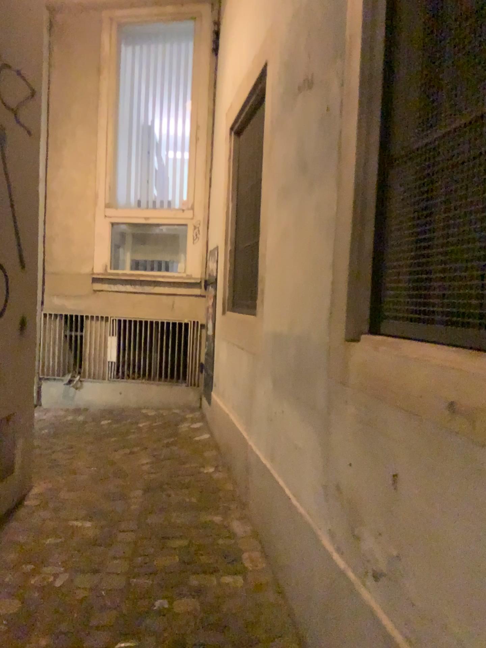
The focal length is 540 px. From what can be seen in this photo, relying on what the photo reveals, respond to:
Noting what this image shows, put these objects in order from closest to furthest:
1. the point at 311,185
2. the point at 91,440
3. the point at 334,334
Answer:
the point at 334,334 → the point at 311,185 → the point at 91,440

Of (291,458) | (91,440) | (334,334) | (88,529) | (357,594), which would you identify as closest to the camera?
(357,594)

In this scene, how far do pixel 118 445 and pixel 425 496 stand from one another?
2.96 metres

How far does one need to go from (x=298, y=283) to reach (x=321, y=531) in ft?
2.78

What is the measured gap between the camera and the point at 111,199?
16.2 ft

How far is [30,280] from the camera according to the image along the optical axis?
260 cm

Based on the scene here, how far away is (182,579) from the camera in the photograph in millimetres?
2090

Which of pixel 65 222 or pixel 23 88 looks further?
pixel 65 222

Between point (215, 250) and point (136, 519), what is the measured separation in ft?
6.94

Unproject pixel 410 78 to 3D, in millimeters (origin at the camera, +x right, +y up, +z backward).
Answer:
(456, 647, -1454)

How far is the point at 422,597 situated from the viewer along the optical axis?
1072 millimetres

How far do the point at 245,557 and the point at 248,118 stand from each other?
2.40 metres

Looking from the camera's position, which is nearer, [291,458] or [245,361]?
[291,458]

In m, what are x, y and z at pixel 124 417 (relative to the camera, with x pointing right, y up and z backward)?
(-0.98, -0.84, -4.45)

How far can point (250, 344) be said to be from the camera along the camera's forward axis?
2785 millimetres

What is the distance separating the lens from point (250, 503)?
2.59 meters

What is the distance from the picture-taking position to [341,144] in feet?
5.21

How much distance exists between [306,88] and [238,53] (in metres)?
1.48

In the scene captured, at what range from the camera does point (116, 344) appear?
16.1ft

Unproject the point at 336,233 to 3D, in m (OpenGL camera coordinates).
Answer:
(0.28, 0.25, -1.61)

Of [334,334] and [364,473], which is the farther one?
[334,334]

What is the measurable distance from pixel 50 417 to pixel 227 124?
9.05ft

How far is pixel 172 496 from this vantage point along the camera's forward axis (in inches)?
112
